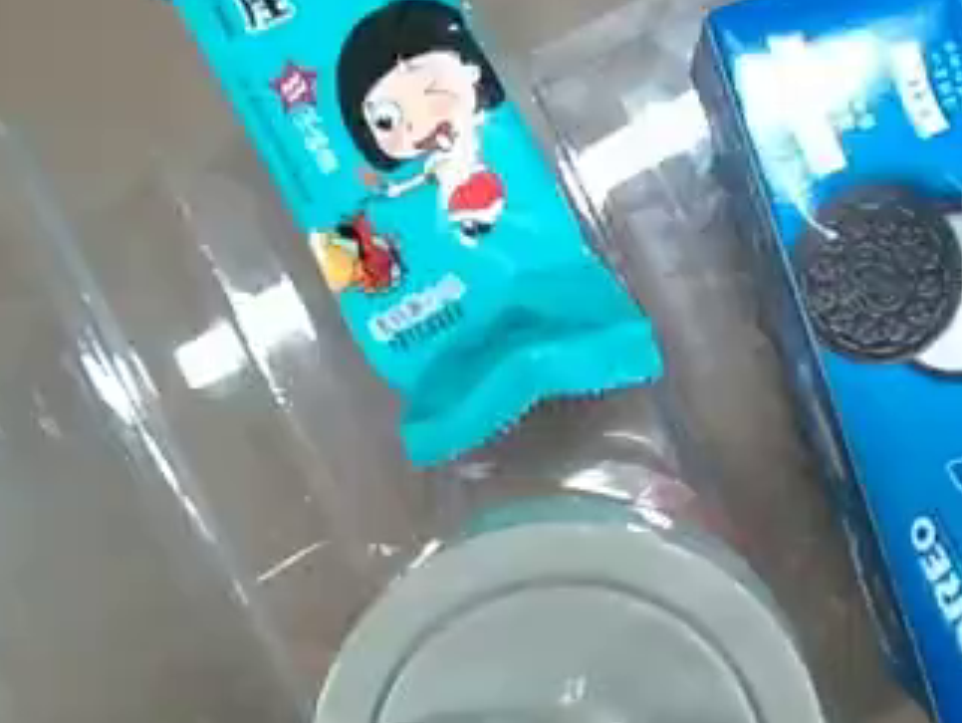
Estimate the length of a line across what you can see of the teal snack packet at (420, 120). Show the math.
True span: about 4.6 cm
Edge pixels: (281, 193), (501, 78)
Apparent span = sqrt((501 - 281)^2 + (193 - 78)^2) = 248 px
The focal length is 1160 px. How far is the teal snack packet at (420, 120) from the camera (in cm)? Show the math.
Distance = focal length * true span / apparent span = 1160 * 4.6 / 248 = 21.5 cm
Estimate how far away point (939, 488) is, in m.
0.259
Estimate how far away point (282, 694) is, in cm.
34.3
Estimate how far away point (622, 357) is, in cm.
22.9
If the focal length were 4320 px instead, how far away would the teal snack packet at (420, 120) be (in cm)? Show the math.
Distance = focal length * true span / apparent span = 4320 * 4.6 / 248 = 80.1 cm
